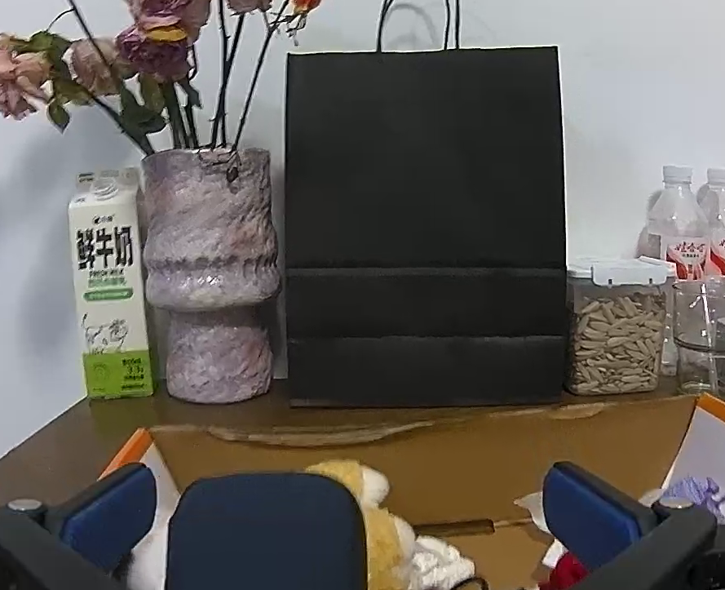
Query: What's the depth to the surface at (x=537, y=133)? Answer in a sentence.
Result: From the lens, the surface at (x=537, y=133) is about 51.2cm away.
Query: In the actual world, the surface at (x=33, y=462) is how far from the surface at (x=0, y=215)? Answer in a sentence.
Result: The distance from the surface at (x=33, y=462) to the surface at (x=0, y=215) is 39.4cm.
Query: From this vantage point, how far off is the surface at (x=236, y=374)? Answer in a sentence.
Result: The z-distance from the camera to the surface at (x=236, y=374) is 57.3cm.
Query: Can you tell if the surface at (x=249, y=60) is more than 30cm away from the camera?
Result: Yes
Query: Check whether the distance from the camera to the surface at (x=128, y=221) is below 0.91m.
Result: Yes
